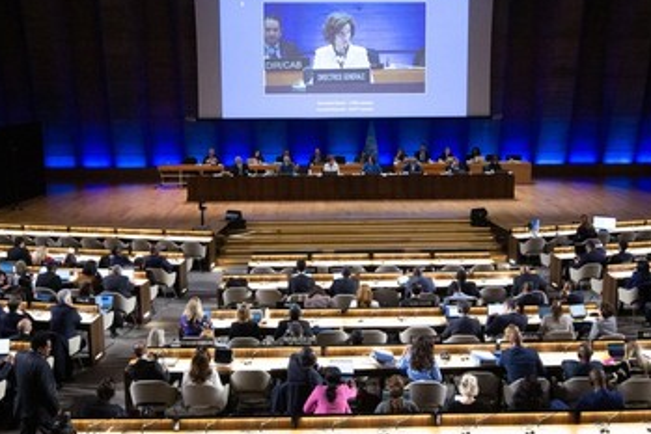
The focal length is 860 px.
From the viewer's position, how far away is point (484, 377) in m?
8.93

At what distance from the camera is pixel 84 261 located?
14.1 metres

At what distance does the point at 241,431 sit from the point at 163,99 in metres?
17.4

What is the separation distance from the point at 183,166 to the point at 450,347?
47.8ft

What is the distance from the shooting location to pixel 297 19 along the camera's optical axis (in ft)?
71.3

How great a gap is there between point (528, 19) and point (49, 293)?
16099 mm

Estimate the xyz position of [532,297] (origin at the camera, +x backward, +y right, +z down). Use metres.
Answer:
(-11.19, 2.69, 1.04)

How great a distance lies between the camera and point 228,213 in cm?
1853

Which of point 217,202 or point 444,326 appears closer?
point 444,326

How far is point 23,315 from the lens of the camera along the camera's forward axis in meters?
10.7

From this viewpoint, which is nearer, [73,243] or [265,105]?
[73,243]

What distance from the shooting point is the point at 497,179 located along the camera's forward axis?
2075 centimetres

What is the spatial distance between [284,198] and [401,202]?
9.36ft

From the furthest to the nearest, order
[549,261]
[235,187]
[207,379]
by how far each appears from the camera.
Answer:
1. [235,187]
2. [549,261]
3. [207,379]

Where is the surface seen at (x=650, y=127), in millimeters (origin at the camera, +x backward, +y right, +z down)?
(-24476, 9336, -2584)

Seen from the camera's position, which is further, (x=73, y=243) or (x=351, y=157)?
(x=351, y=157)

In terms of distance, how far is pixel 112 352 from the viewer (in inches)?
479

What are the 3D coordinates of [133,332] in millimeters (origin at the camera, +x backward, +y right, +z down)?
(-13097, -2912, 1744)

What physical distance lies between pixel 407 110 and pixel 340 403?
15146 mm

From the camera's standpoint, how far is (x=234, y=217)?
1817 cm

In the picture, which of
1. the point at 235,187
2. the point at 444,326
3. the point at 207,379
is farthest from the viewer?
the point at 235,187

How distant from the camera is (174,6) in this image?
22808mm

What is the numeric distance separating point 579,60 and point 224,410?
17968mm
